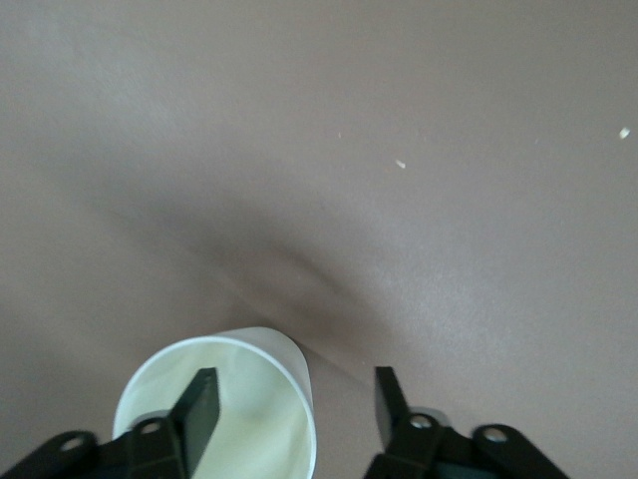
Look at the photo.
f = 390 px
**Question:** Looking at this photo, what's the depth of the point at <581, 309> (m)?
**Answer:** I'd say 0.212m.

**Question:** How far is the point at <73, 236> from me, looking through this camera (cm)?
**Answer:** The camera is 23.1cm from the point at <73, 236>.

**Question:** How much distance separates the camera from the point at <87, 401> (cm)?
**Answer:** Approximately 22.5cm.

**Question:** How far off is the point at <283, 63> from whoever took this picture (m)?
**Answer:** About 0.228m.

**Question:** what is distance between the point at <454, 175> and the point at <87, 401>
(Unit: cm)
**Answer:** 25.1cm

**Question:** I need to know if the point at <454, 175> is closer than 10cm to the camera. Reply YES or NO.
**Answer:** NO.

